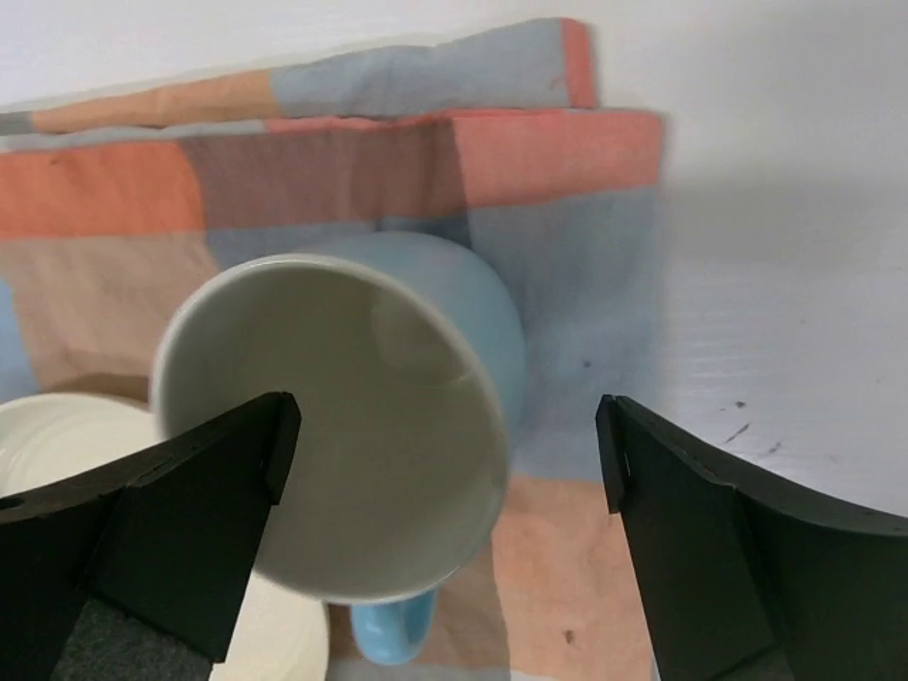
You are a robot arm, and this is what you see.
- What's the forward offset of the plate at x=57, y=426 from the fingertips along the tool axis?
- approx. 4.5cm
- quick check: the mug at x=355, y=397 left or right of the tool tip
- left
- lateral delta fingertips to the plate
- left: 17.7cm
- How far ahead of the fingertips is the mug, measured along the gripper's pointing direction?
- approx. 2.5cm
